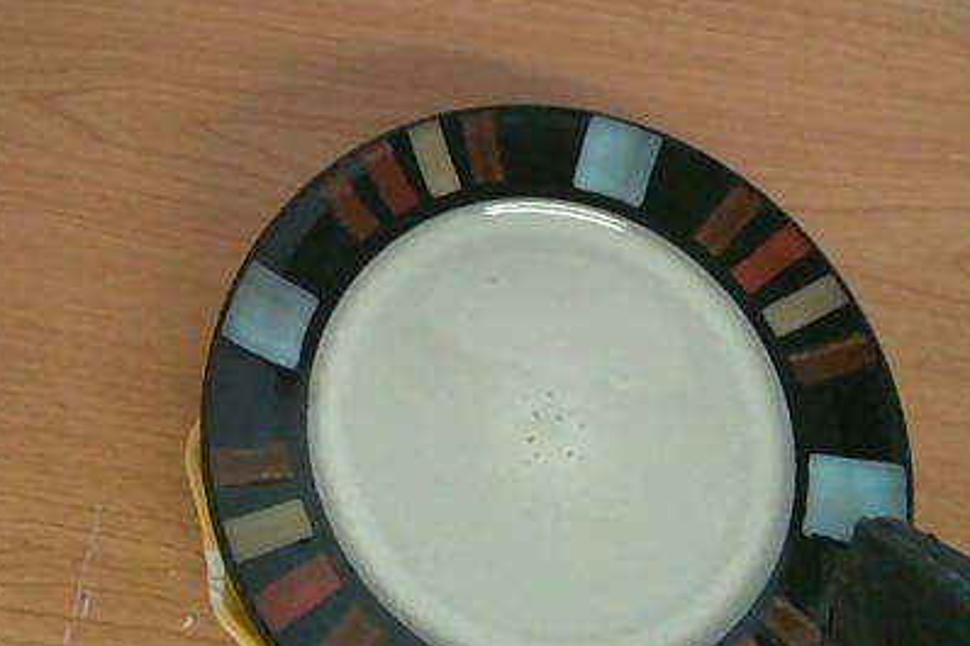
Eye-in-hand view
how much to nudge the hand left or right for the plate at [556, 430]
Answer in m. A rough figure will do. right 0.06 m
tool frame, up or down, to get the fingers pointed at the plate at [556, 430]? down
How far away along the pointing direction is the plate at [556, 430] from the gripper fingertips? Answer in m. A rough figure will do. about 0.18 m
